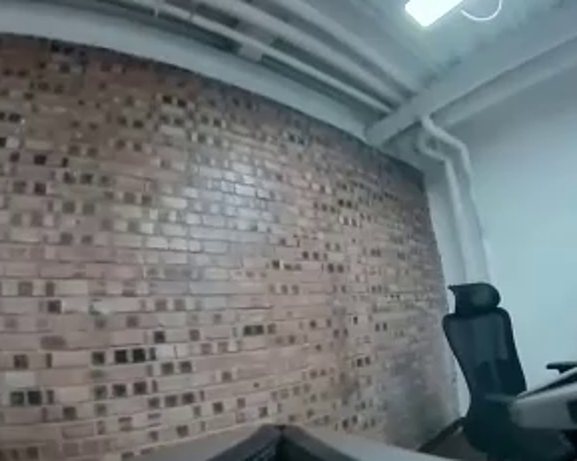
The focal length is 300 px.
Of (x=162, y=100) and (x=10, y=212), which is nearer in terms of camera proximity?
(x=10, y=212)

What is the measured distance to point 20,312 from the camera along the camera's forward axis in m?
0.766

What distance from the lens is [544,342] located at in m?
1.739

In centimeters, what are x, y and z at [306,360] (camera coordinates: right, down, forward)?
(9.2, 63.6, 138.3)

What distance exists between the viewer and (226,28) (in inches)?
56.99

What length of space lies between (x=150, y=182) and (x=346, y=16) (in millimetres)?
1736

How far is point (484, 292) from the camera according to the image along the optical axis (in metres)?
1.484

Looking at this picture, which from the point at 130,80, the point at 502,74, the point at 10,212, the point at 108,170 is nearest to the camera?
the point at 10,212

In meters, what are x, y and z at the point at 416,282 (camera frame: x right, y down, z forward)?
(0.989, 0.383, 2.199)

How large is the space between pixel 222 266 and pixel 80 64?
114.9 cm

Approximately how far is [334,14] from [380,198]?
1.327 m

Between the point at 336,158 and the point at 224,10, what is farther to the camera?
the point at 336,158

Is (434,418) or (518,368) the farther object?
(434,418)

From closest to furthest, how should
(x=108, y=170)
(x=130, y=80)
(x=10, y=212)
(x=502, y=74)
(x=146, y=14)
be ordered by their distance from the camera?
1. (x=10, y=212)
2. (x=108, y=170)
3. (x=130, y=80)
4. (x=146, y=14)
5. (x=502, y=74)

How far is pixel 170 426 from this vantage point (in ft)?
3.028

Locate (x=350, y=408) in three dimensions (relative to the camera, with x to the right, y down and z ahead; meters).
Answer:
(0.350, 0.967, 1.453)

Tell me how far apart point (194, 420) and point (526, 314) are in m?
2.348

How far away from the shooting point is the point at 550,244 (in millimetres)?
1845

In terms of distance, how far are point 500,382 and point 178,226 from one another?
174.0 cm

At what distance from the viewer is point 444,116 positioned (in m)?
2.156

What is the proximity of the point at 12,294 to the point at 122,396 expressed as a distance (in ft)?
1.700

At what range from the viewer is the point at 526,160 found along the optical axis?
6.759ft

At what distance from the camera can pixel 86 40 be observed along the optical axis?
47.00 inches
